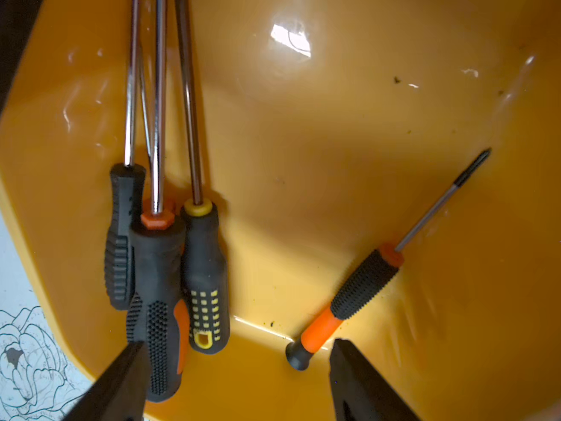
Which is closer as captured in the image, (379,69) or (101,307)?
(379,69)

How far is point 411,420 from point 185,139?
0.118 meters

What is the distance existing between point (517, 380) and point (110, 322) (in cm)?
16.5

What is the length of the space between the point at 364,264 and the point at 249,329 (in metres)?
0.089

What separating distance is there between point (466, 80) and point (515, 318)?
7.3cm

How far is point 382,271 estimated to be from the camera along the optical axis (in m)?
0.141

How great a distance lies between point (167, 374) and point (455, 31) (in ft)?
0.585

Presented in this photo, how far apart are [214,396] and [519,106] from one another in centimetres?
18.4

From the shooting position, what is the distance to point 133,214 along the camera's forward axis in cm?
11.8

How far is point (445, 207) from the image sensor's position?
0.130 metres

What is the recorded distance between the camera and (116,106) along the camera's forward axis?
10.8 centimetres

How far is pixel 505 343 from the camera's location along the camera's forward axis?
9.9cm

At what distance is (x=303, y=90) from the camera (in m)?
0.114

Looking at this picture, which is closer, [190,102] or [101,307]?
[190,102]

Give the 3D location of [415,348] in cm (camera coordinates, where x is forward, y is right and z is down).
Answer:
(13.8, 5.7, 5.5)

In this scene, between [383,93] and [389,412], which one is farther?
[383,93]

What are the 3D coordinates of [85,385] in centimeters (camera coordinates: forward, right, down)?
(20.5, -14.9, 12.4)

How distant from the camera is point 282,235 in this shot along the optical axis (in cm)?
15.2

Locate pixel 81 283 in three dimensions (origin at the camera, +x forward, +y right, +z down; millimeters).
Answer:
(120, -90, 31)

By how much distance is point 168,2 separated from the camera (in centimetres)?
9.9

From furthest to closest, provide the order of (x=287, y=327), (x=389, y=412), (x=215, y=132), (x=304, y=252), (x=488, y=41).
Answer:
(x=287, y=327), (x=304, y=252), (x=215, y=132), (x=488, y=41), (x=389, y=412)

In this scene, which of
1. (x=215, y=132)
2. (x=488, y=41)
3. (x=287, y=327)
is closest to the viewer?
(x=488, y=41)

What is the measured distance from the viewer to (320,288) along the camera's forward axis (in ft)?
0.543
